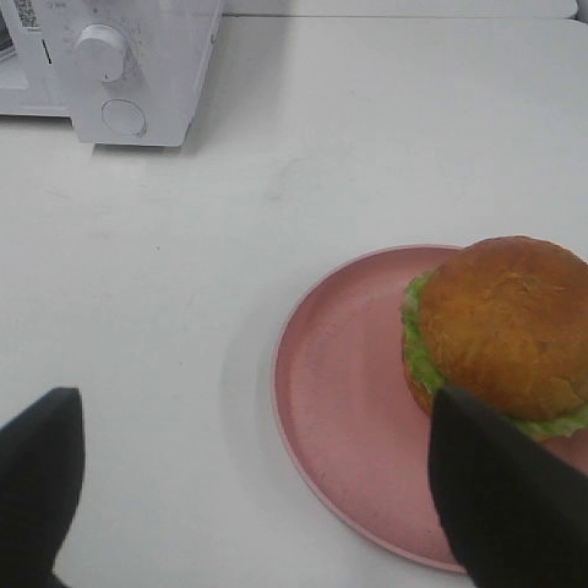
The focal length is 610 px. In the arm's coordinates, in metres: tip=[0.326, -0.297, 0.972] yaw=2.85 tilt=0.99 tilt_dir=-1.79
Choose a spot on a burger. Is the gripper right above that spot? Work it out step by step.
Burger: pixel (516, 328)
Where the gripper would land: below the picture
Gap right in the picture ~ 0.117 m
Gap up in the picture ~ 0.110 m
Picture right, in the arm's axes = (cos(yaw), sin(yaw)) = (cos(2.85), sin(2.85)) = (-0.958, 0.287)
Picture up, in the arm's axes = (-sin(yaw), cos(yaw)) = (-0.287, -0.958)
Move = gap right * picture right + gap up * picture up = 0.117 * (-0.958, 0.287) + 0.110 * (-0.287, -0.958) = (-0.144, -0.072) m
Goal = tip + move = (0.326, -0.297) + (-0.144, -0.072) = (0.182, -0.369) m
Length of the move = sqrt((-0.144)**2 + (-0.072)**2) = 0.161 m
Lined up (within 0.02 m)? 0.161 >= 0.02, so no
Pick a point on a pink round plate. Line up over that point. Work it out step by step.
Pink round plate: pixel (338, 392)
Where the gripper would land: below the picture
Gap right in the picture ~ 0.031 m
Gap up in the picture ~ 0.115 m
Picture right, in the arm's axes = (cos(yaw), sin(yaw)) = (cos(2.85), sin(2.85)) = (-0.958, 0.287)
Picture up, in the arm's axes = (-sin(yaw), cos(yaw)) = (-0.287, -0.958)
Move = gap right * picture right + gap up * picture up = 0.031 * (-0.958, 0.287) + 0.115 * (-0.287, -0.958) = (-0.063, -0.101) m
Goal = tip + move = (0.326, -0.297) + (-0.063, -0.101) = (0.263, -0.398) m
Length of the move = sqrt((-0.063)**2 + (-0.101)**2) = 0.119 m
Already lined up (within 0.02 m)? 0.119 >= 0.02, so no
